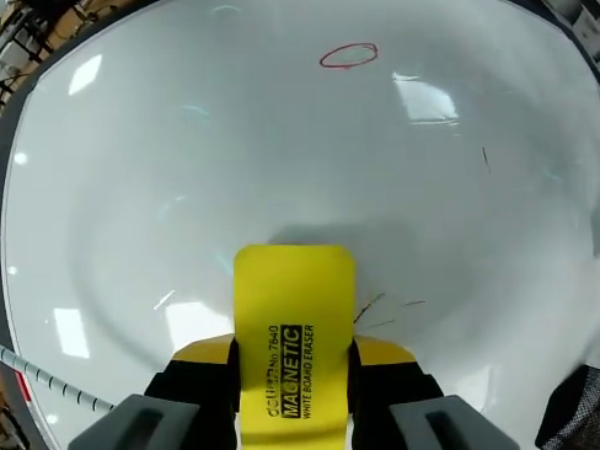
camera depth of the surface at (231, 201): 13.1 cm.
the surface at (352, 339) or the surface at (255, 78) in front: The surface at (352, 339).
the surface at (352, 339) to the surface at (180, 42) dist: 23.0 cm.
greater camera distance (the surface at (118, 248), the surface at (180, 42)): The surface at (180, 42).
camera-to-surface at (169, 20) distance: 15.9 cm.
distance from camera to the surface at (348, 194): 13.0 cm.
